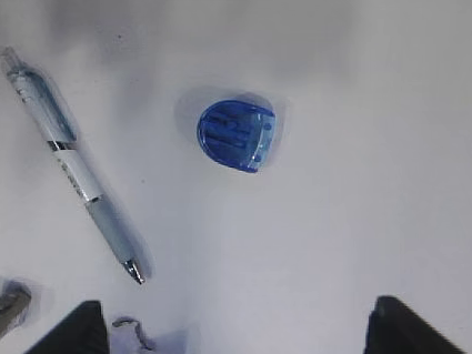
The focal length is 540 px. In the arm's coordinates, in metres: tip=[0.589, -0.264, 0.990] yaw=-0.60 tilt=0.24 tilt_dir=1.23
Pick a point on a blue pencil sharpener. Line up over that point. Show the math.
Blue pencil sharpener: pixel (238, 135)
Spot straight below the gripper: (247, 178)
Offset right in the image ≈ -0.006 m
Offset up in the image ≈ 0.025 m
Image right, in the arm's axes = (cos(yaw), sin(yaw)) = (cos(-0.60), sin(-0.60)) = (0.825, -0.565)
Image up, in the arm's axes = (-sin(yaw), cos(yaw)) = (0.565, 0.825)
Move = offset right × image right + offset up × image up = -0.006 × (0.825, -0.565) + 0.025 × (0.565, 0.825) = (0.009, 0.024) m
Goal = tip + move = (0.589, -0.264) + (0.009, 0.024) = (0.598, -0.240) m
Distance to move = √(0.009² + 0.024²) = 0.026 m
Lined up before the move (within 0.02 m)? 0.026 ≥ 0.02, so no
